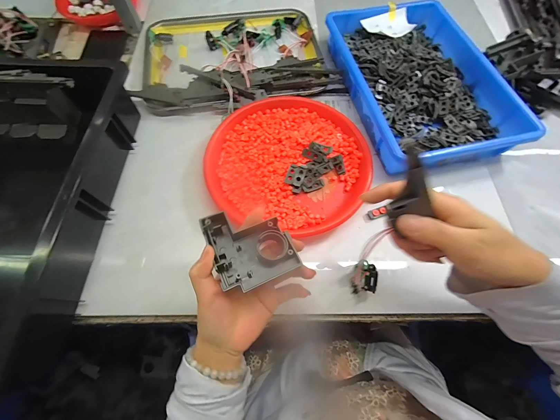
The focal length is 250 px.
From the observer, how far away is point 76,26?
591 millimetres

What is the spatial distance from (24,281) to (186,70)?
385 millimetres

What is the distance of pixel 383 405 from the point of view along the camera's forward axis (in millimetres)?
290

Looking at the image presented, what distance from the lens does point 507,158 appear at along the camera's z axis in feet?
1.39

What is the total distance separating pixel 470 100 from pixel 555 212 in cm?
23.0

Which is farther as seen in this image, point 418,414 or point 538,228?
point 538,228

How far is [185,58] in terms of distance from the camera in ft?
1.69

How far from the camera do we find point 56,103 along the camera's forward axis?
39.4 centimetres

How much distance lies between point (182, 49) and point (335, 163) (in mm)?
421

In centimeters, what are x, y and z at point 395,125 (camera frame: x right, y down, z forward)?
(20.5, -15.0, 43.6)

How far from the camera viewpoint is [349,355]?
380 millimetres

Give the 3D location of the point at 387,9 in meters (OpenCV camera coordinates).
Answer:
(0.225, -0.420, 0.514)

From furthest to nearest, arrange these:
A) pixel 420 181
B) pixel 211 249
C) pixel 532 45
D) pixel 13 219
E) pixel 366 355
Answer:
1. pixel 13 219
2. pixel 532 45
3. pixel 366 355
4. pixel 211 249
5. pixel 420 181

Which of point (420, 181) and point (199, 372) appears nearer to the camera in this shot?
point (420, 181)

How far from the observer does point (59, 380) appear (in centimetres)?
56.5

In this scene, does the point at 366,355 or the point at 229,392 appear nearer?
the point at 229,392

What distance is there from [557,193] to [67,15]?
1044 mm

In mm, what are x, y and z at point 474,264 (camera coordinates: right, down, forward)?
(153, 43, 193)

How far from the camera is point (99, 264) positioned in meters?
0.35

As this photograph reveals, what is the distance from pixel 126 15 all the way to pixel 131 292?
1.904 ft

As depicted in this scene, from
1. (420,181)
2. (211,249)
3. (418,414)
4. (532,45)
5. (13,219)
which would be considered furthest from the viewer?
(13,219)

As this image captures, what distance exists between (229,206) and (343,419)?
0.977 feet

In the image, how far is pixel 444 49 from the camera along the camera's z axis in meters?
0.51
